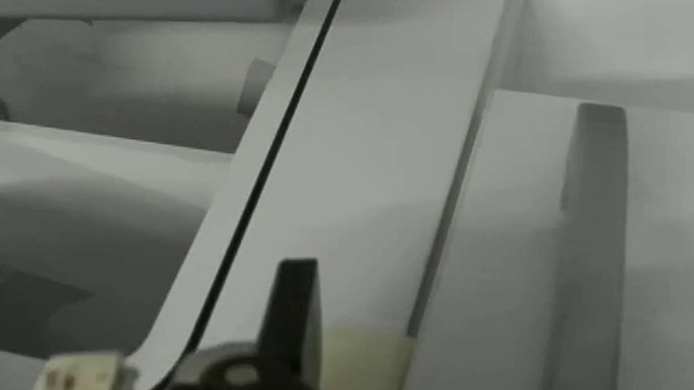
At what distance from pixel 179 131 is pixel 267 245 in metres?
0.167

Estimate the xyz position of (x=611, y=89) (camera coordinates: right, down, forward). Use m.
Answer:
(0.114, -0.046, 0.362)

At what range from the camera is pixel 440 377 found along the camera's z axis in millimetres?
186

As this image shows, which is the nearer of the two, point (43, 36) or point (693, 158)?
point (693, 158)

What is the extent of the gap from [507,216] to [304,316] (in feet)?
0.353

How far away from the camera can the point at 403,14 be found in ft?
1.003

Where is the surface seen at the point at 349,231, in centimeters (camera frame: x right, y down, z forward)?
(0.1, 0.9, 21.6)

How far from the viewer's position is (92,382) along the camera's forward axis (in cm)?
11.2

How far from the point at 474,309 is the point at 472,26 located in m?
0.132

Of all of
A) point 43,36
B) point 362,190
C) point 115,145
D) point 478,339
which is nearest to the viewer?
point 478,339

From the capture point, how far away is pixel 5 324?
1.103ft

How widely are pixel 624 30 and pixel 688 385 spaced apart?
0.197 m

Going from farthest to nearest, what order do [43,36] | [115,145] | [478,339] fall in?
1. [43,36]
2. [115,145]
3. [478,339]

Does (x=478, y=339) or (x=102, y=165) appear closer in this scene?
(x=478, y=339)

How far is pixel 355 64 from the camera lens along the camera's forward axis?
0.916ft

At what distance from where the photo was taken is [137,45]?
348 mm

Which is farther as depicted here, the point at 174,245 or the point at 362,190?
the point at 174,245

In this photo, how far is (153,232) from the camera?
279 mm

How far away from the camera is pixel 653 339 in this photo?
19.9 centimetres

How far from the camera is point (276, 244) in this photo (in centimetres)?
21.3

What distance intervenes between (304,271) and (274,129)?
0.358ft

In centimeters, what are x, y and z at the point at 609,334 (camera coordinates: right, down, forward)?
(5.0, 2.7, 15.9)

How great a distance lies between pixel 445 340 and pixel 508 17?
16.8cm
